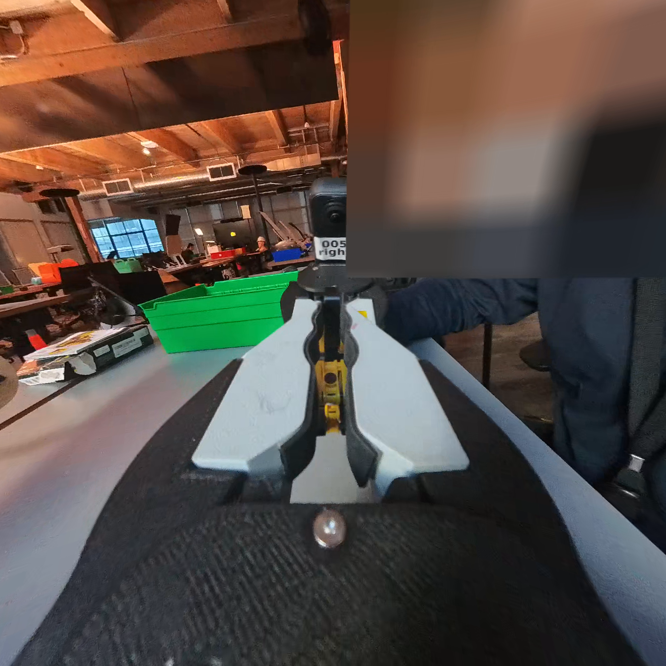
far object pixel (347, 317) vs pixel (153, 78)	pixel (153, 78)
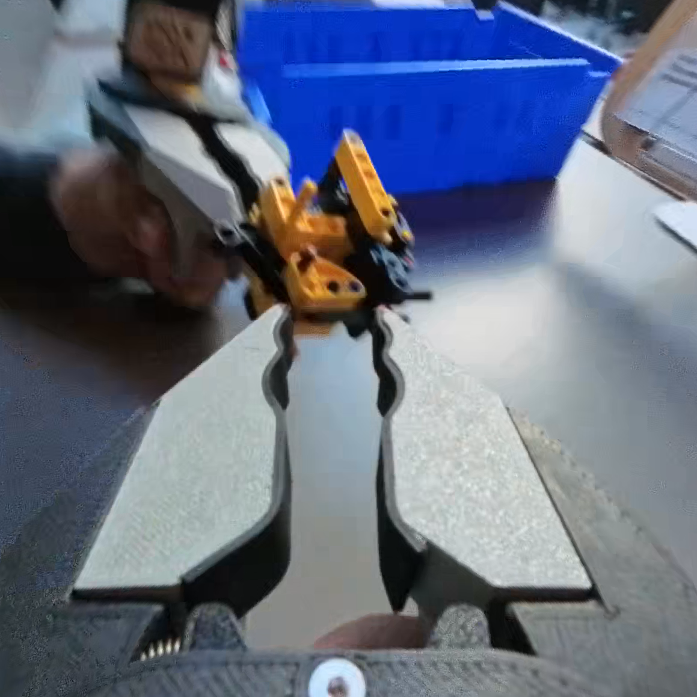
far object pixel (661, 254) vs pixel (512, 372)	pixel (661, 254)
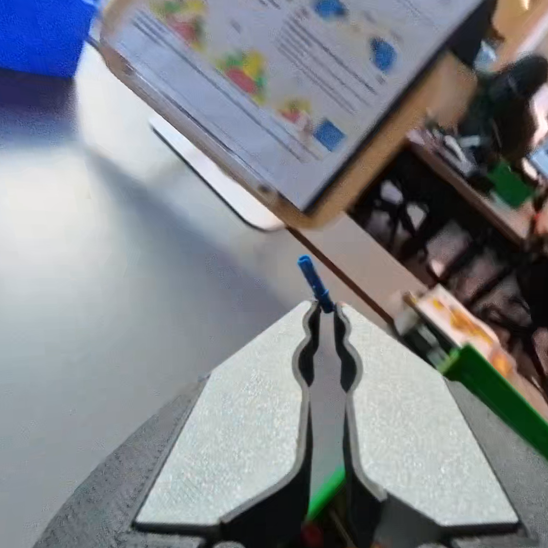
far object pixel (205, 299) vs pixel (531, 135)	pixel (531, 135)
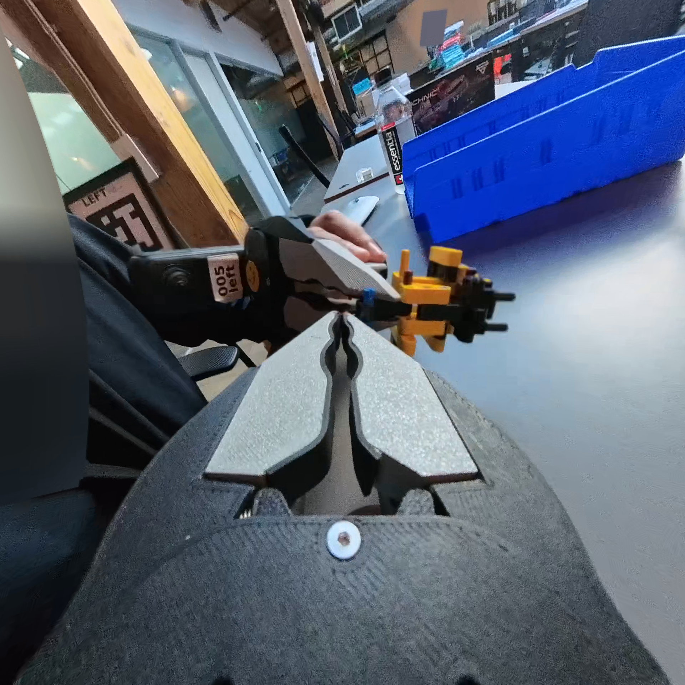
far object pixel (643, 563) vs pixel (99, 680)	pixel (643, 563)
